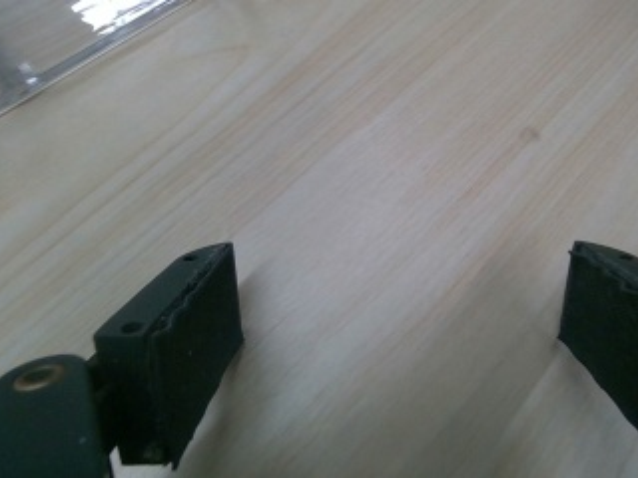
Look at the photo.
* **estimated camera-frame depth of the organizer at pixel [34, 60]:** 5.5 in.
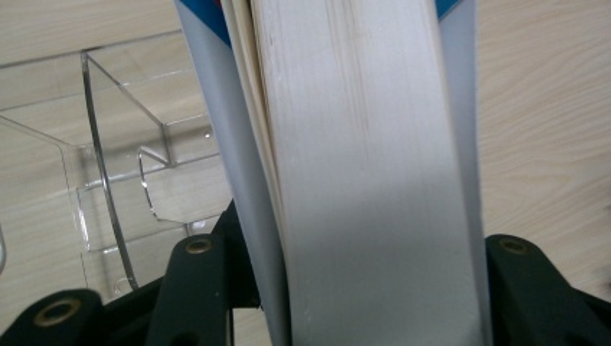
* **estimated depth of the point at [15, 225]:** 10.4 in.
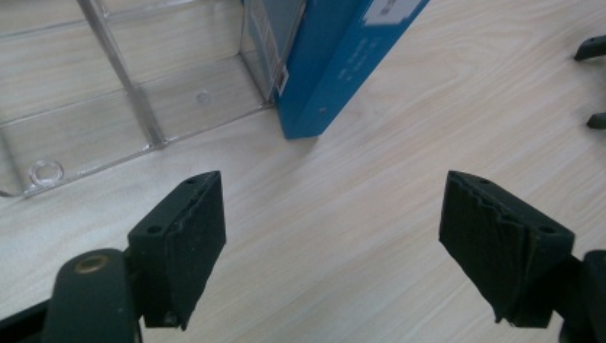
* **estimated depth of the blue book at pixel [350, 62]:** 5.5 in.
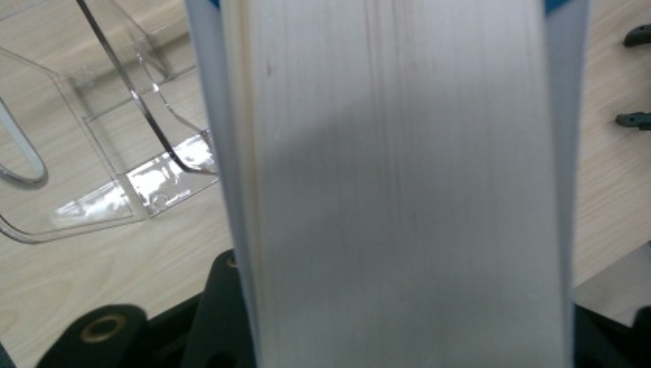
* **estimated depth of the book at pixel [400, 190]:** 2.2 in.
